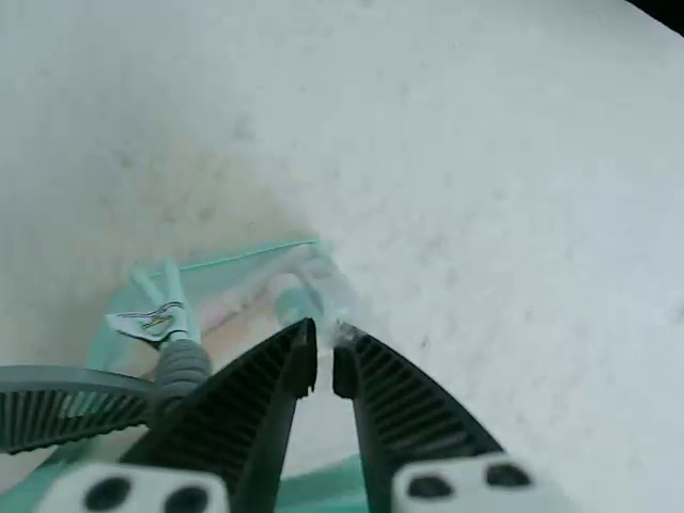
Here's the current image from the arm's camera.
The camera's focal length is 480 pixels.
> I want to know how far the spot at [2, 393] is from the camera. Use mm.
143
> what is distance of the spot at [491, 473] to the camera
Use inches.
3.1
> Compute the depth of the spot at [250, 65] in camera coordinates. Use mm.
343
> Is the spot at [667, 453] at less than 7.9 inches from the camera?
No.
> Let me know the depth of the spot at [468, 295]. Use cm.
33.7
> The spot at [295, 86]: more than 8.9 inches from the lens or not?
Yes.
